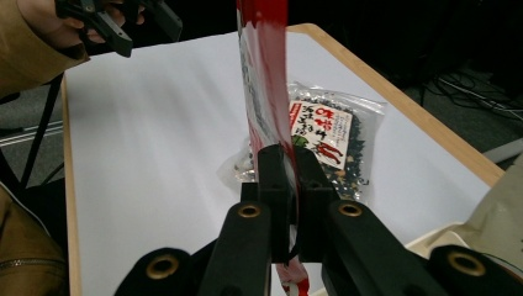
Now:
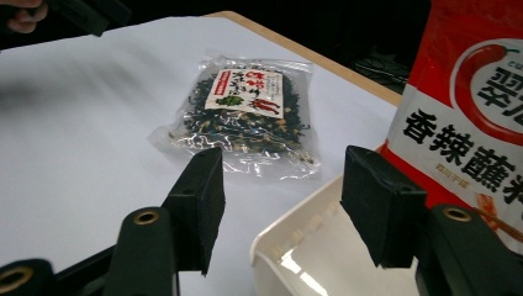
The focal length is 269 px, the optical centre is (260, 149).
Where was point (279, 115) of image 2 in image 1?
[340, 165]
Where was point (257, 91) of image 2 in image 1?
[323, 133]
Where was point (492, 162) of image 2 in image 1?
out of view
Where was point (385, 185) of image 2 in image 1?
on the gripper
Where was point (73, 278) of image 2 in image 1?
on the gripper
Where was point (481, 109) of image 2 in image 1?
out of view
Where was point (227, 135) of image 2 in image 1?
hidden
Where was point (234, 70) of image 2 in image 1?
[305, 104]
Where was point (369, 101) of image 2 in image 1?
[441, 159]
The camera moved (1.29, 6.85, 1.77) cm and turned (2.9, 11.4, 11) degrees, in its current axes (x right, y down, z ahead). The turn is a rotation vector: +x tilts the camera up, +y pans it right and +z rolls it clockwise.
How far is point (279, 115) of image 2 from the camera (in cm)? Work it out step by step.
Match in image 1: (340, 165)
Lens distortion: small
Corrected for the turn = (340, 165) rotated by (-2.9, -11.4, -11) degrees = (288, 168)
Disparity in y = 168 − 115 = 53 px
Pixels from centre = 168 − 149 = 19 px
Depth = (focal length × move down − pixels from centre × move ahead) ÷ disparity = (269 × 6.85 − 19 × 1.77) ÷ 53 = (1842.65 − 33.63) ÷ 53 = 1809.02 ÷ 53 = 34.1 cm
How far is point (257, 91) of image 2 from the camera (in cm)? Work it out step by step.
Match in image 1: (323, 133)
Lens distortion: small
Corrected for the turn = (323, 133) rotated by (-2.9, -11.4, -11) degrees = (266, 140)
Disparity in y = 140 − 91 = 49 px
Pixels from centre = 140 − 149 = -9 px
Depth = (focal length × move down − pixels from centre × move ahead) ÷ disparity = (269 × 6.85 − (-9) × 1.77) ÷ 49 = (1842.65 − (-15.93)) ÷ 49 = 1858.58 ÷ 49 = 37.9 cm
